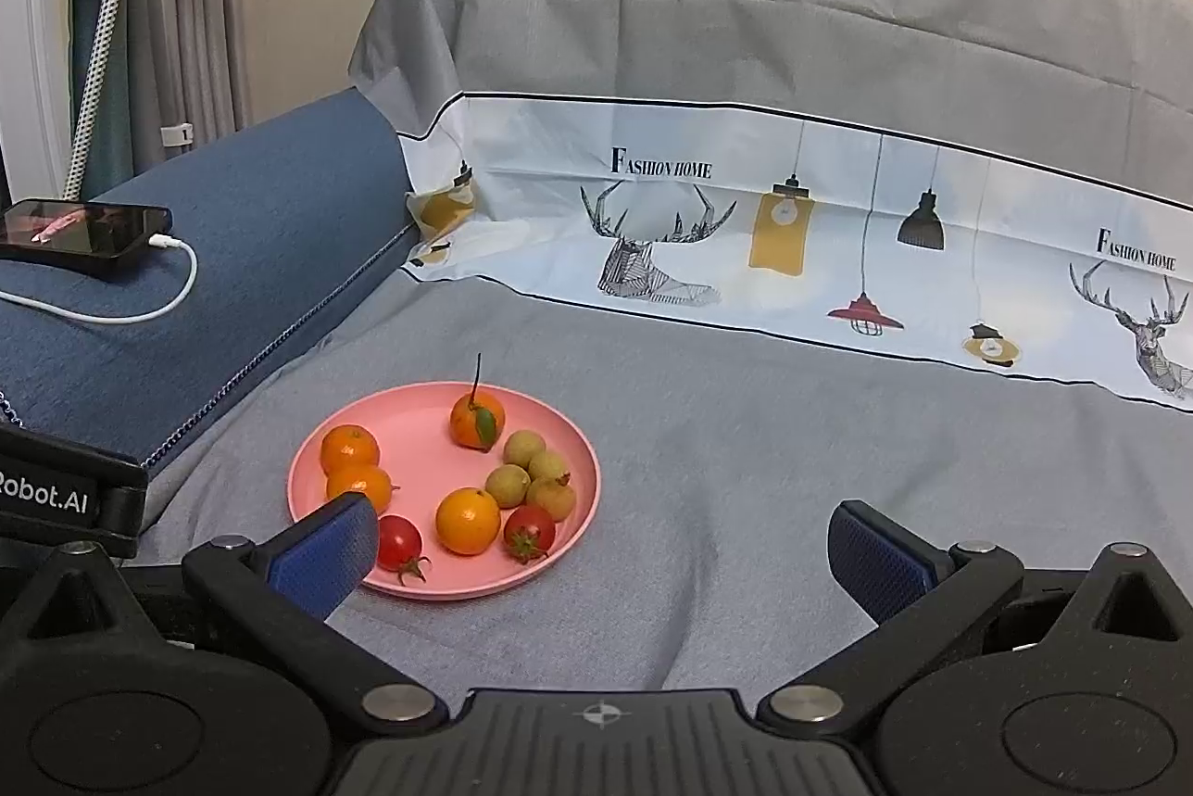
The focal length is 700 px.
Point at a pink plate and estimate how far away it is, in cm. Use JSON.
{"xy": [423, 461], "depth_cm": 45.6}
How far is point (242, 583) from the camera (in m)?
0.08
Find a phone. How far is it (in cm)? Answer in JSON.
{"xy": [94, 238], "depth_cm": 36.0}
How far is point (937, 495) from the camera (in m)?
0.45
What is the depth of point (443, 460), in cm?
46.0
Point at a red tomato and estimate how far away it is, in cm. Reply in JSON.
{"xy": [531, 527], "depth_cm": 38.8}
